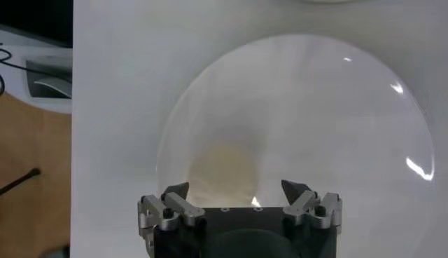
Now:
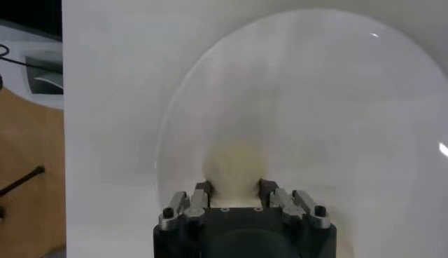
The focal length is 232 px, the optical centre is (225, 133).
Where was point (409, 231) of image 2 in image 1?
[384, 232]
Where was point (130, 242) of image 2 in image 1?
[130, 242]
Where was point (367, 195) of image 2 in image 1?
[347, 200]
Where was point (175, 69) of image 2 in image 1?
[175, 83]
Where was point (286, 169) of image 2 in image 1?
[275, 175]
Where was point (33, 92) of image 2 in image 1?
[32, 95]
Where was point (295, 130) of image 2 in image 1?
[283, 140]
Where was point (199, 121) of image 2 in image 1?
[196, 131]
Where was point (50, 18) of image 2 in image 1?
[51, 25]
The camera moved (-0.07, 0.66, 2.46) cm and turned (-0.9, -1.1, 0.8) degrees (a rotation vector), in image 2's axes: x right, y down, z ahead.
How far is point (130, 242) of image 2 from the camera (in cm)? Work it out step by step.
Same point in image 1: (130, 242)
Lens distortion: small
Without the rotation = (130, 242) rotated by (0.9, 1.1, -0.8) degrees = (137, 238)
Disparity in x = 137 − 130 = 7 px, too small to triangulate
Estimated depth ≈ 26.1 cm
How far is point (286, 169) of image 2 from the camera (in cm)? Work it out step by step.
Same point in image 1: (275, 175)
Lens distortion: small
Without the rotation = (275, 175) rotated by (0.9, 1.1, -0.8) degrees = (280, 171)
Disparity in x = 280 − 286 = -6 px, too small to triangulate
Estimated depth ≈ 24.9 cm
